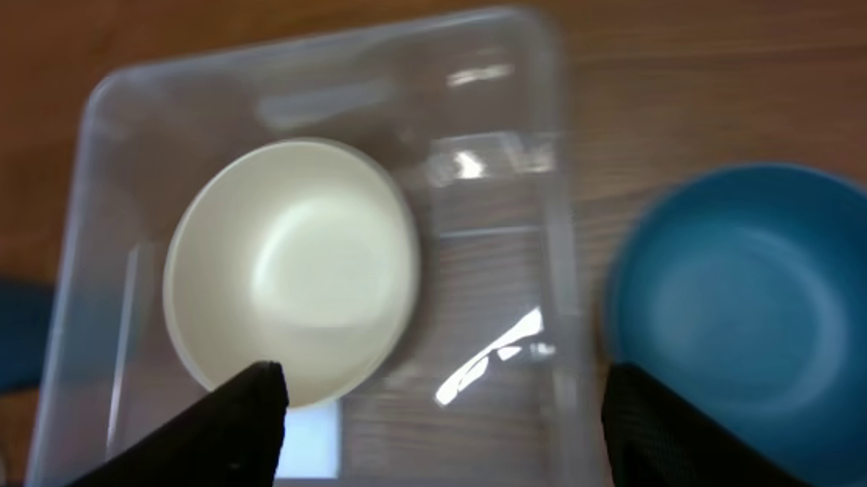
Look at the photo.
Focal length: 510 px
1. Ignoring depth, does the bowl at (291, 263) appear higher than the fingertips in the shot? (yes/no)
Yes.
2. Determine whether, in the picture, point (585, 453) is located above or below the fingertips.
In the picture, point (585, 453) is below the fingertips.
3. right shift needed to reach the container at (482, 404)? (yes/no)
Yes
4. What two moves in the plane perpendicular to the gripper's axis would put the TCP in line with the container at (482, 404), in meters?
The in-plane displacement from the gripper axis to the container at (482, 404) amounts to 0.030 meters to the right and 0.187 meters down.
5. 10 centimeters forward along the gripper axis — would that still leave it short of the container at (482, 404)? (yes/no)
Yes
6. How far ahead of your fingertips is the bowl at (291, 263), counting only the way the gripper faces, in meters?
To be level with the bowl at (291, 263), the gripper must still advance 0.237 meters.
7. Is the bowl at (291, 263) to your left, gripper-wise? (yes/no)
Yes
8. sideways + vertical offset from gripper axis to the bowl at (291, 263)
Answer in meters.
To line the gripper up with the bowl at (291, 263) in its own frame, it should move 0.103 meters to the left and 0.115 meters down.
